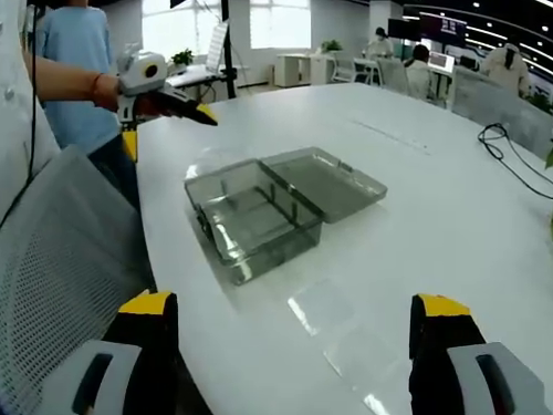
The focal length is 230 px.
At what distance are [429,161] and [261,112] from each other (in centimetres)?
51.1

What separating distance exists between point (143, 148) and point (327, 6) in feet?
20.43

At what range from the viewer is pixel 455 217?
0.931 feet

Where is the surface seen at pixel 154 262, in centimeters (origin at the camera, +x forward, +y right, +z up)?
(25.7, -15.2, -7.0)

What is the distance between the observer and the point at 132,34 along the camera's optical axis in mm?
2949

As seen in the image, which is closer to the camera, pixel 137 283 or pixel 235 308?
pixel 235 308

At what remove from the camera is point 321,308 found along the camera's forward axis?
0.21 m

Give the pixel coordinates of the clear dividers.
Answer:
(324, 305)

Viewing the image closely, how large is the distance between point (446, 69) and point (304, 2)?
161.89 inches

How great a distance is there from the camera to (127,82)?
26.7cm

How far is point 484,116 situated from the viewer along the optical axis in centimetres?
95.5

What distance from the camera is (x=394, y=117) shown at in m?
0.65

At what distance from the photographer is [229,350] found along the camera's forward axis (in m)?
0.18

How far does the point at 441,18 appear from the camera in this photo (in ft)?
4.65

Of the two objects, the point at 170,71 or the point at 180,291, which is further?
the point at 170,71

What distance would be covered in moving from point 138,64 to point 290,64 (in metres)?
4.76

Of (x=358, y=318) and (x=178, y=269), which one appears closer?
(x=358, y=318)

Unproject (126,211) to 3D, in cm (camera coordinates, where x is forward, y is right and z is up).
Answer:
(31.2, -23.4, -1.0)
